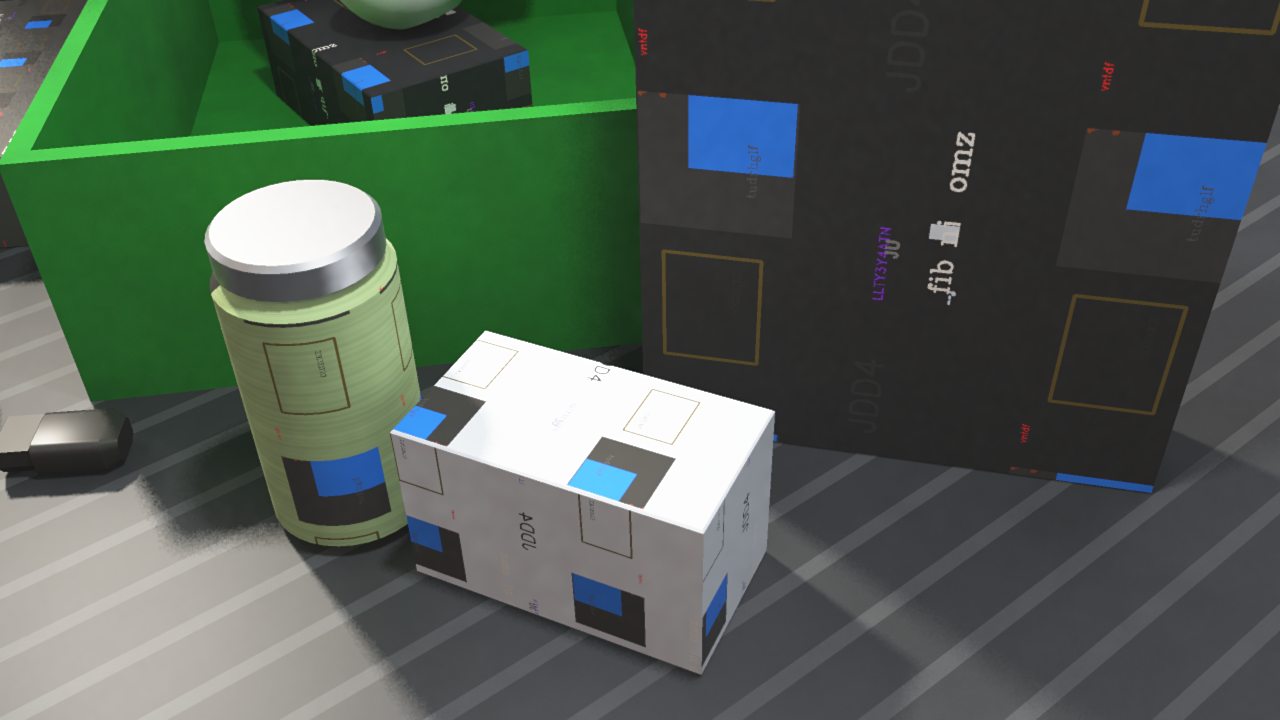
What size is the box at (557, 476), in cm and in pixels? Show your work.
Physical size ≈ 14.2 cm
Edge pixels: (401, 420), (764, 552)
Size in the image = √((764 - 401)² + (552 - 420)²) = 386 px
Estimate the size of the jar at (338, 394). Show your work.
Physical size ≈ 13.8 cm
Edge pixels: (277, 184), (380, 537)
Size in the image = √((380 - 277)² + (537 - 184)²) = 368 px
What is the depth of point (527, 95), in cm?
69.9
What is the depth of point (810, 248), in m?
0.451
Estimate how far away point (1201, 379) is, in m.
0.540
